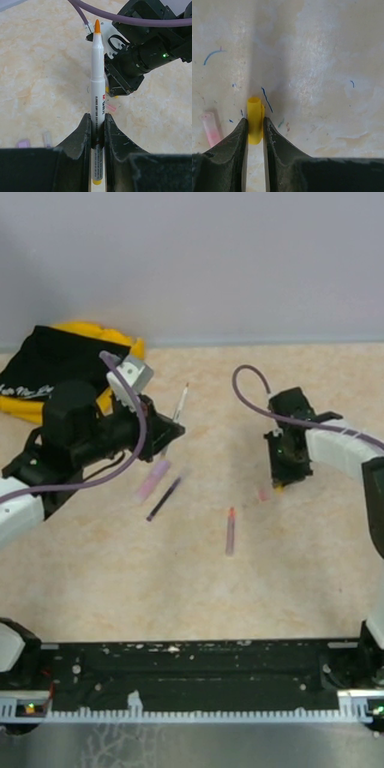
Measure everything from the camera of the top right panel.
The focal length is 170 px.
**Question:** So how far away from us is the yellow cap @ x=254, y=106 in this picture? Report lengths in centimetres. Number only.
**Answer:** 13.2

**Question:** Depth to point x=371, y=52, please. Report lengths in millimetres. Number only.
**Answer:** 129

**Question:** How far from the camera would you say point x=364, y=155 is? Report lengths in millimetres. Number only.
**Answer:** 174

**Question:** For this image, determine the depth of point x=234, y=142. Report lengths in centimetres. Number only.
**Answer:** 8.6

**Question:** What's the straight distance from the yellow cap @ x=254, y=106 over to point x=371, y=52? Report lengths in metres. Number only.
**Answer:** 0.092

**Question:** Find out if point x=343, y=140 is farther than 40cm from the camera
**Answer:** nope

